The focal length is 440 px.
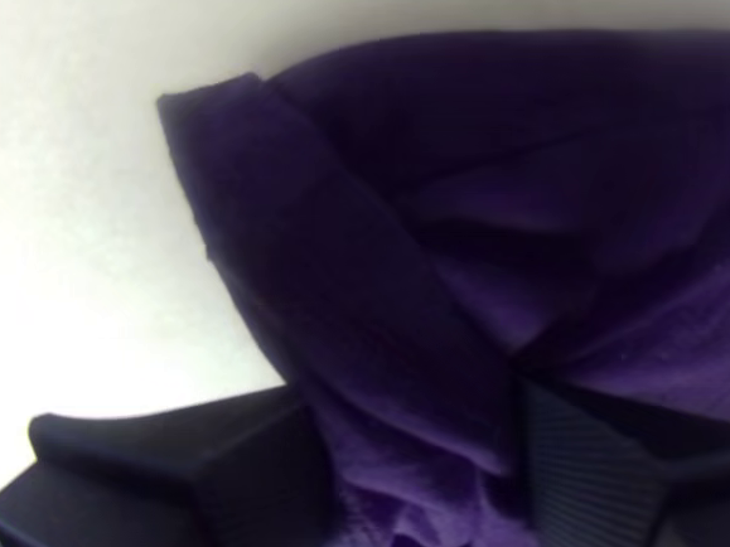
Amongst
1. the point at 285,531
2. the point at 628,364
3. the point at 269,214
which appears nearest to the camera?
the point at 285,531

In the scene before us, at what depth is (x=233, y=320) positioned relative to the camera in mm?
107

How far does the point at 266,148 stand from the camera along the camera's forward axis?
3.66 inches

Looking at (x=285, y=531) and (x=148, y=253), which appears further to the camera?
(x=148, y=253)

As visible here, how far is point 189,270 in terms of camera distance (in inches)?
4.08

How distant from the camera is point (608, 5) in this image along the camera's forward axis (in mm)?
113

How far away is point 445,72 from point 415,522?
113mm

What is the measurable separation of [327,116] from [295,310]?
0.05 metres

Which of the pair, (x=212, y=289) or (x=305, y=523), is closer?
(x=305, y=523)

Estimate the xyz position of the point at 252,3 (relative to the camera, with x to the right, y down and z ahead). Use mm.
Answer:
(-33, -71, 98)

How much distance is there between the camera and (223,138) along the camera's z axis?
0.09 metres

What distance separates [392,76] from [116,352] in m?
0.10

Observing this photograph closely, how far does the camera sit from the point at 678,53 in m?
0.10

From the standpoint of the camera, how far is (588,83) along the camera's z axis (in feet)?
0.34

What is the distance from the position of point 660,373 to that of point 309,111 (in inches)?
5.17

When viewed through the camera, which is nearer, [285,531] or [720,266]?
[285,531]

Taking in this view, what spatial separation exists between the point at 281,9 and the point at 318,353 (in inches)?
3.45

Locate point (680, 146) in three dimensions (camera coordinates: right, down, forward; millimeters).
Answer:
(99, -41, 107)

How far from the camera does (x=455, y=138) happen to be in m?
0.10

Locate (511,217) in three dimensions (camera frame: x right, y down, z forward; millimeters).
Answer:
(37, -15, 107)

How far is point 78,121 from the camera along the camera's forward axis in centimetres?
9.4

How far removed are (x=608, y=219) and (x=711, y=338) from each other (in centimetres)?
6.5

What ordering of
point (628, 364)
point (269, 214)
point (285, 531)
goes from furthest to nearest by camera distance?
point (628, 364), point (269, 214), point (285, 531)
